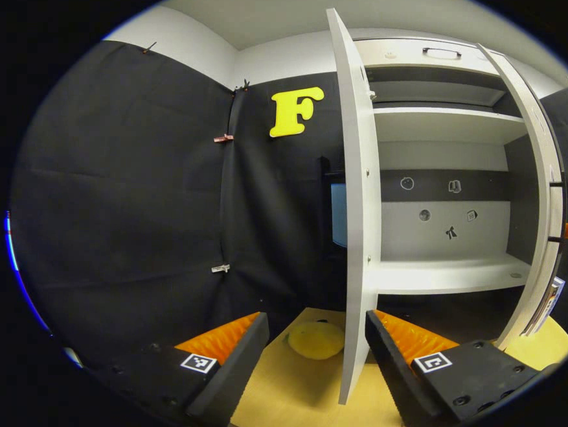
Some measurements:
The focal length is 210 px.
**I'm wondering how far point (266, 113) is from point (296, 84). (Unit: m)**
0.268 meters

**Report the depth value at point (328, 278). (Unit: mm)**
913 millimeters

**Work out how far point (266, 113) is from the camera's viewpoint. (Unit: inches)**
39.0 inches

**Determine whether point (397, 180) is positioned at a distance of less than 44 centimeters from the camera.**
No

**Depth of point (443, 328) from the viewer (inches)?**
14.8 inches

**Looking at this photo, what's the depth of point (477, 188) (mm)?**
466 millimeters

